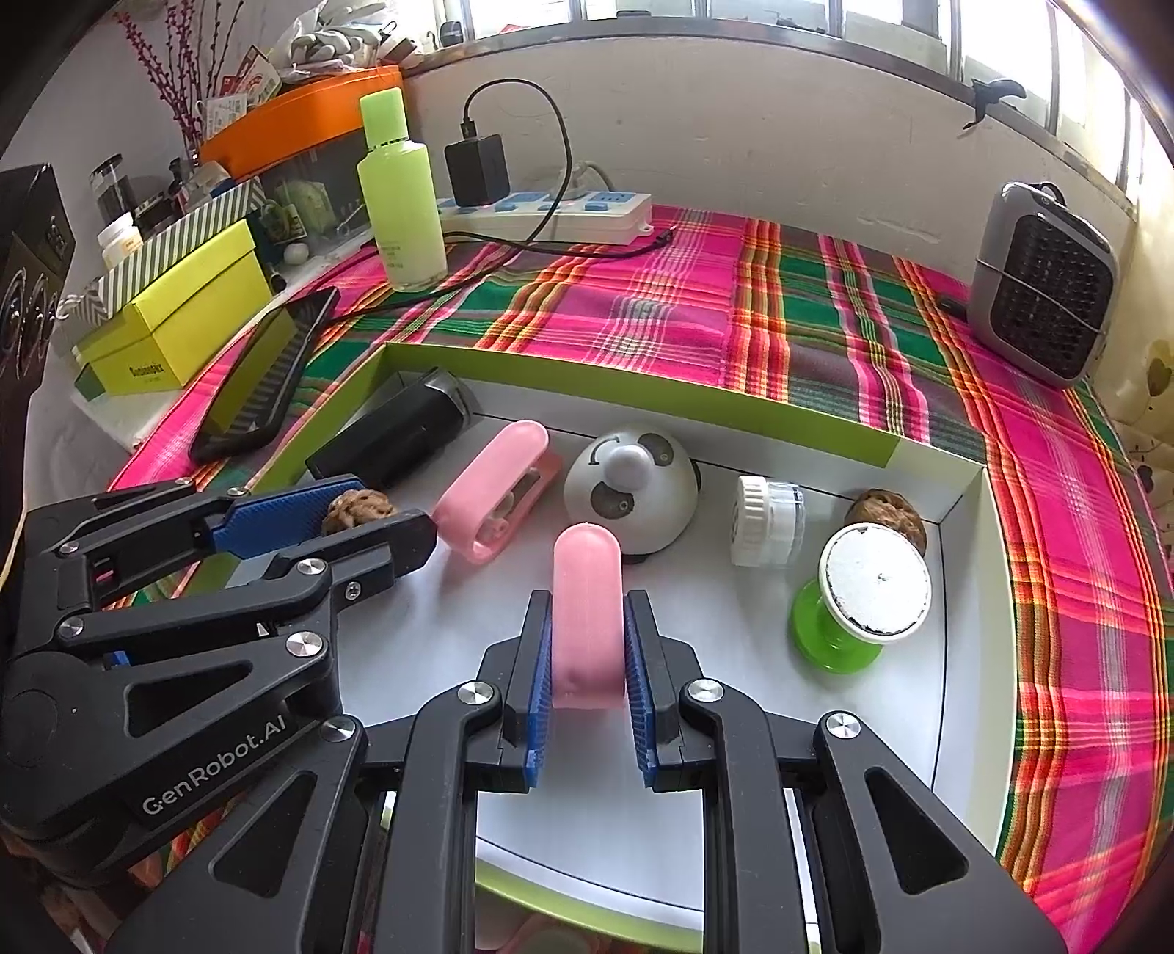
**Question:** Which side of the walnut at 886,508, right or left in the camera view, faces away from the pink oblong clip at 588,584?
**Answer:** right

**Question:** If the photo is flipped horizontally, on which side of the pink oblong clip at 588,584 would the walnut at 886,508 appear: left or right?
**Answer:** left

